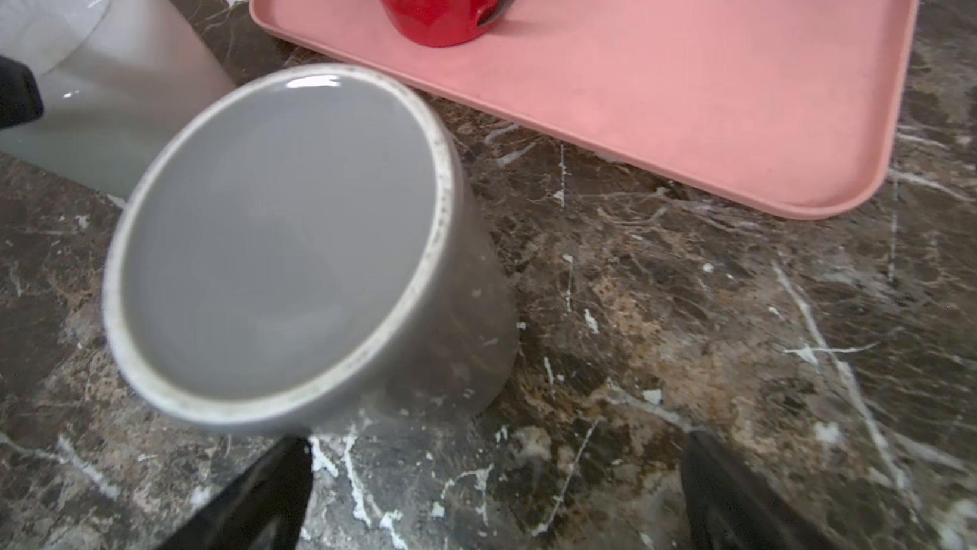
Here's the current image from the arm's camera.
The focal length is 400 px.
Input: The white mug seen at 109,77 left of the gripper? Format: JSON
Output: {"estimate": true}
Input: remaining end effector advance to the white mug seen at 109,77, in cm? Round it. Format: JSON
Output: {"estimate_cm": 10}
